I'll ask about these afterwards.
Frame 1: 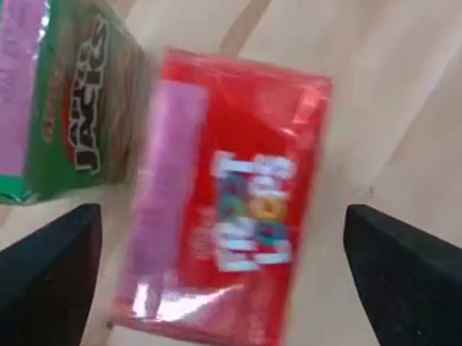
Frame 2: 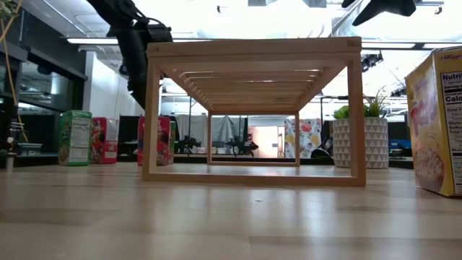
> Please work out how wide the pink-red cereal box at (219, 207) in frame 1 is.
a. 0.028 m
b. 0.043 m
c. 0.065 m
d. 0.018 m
b
